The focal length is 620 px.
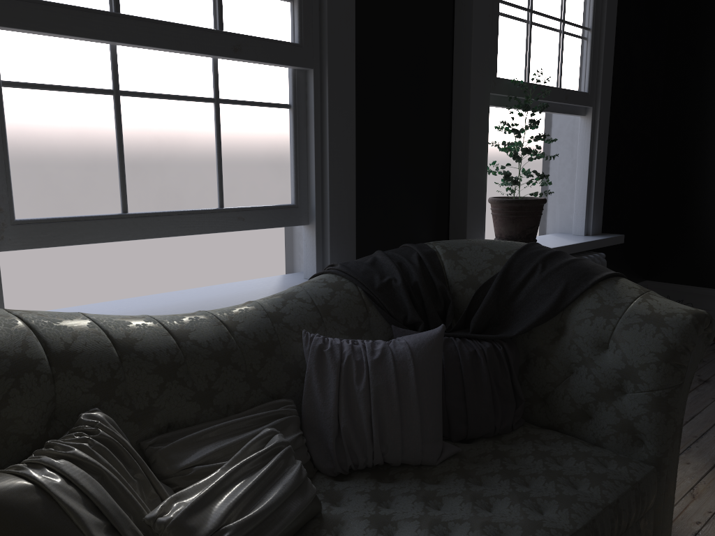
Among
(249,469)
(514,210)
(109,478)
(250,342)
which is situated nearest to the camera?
(109,478)

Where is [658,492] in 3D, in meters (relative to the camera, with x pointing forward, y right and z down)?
(2.22, 1.08, 0.76)

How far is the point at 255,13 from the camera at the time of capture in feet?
8.59

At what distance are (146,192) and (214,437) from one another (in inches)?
42.6

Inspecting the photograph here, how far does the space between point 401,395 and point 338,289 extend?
0.55 meters

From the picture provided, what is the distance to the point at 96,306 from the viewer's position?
98.0 inches

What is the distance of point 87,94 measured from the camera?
2.24 metres

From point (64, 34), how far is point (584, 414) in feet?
7.63

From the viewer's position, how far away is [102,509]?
139 centimetres

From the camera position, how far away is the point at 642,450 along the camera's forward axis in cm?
224

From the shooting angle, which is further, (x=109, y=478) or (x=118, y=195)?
(x=118, y=195)

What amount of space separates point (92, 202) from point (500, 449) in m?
1.76

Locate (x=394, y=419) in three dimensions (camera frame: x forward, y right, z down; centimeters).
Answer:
(206, 12, 46)

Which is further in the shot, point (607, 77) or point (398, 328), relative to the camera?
point (607, 77)

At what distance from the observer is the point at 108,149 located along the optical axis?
2320 mm

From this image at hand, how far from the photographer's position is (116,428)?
165 centimetres

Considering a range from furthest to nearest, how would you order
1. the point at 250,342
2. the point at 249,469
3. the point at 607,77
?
the point at 607,77, the point at 250,342, the point at 249,469

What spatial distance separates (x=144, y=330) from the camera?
1.93 meters

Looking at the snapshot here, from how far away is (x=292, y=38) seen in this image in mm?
2767

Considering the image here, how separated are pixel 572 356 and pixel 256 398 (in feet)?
4.02

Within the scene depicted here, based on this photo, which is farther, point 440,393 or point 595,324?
point 595,324

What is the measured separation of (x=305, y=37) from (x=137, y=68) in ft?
2.60

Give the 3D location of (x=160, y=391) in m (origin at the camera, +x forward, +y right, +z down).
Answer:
(1.85, -0.59, 0.33)
